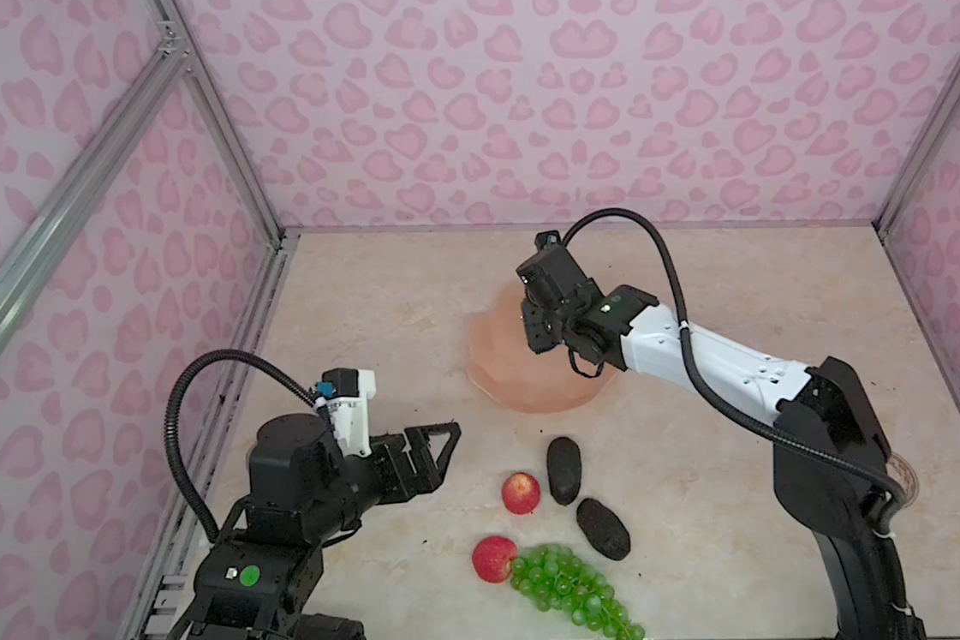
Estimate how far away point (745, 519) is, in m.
0.879
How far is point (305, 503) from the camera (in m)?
0.543
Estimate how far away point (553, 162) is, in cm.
115.8
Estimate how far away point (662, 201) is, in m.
1.227
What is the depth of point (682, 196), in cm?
122.1
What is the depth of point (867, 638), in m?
0.631
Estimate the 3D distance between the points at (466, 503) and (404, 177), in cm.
59.2
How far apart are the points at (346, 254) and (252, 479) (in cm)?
71.1
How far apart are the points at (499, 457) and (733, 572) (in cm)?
35.0
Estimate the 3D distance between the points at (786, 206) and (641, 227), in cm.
60.9
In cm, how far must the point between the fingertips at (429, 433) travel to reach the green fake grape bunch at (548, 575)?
23.8
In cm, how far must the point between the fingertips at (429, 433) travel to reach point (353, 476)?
13.0
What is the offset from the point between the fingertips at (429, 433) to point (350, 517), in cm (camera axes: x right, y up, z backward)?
-5.1, -4.8, 13.1
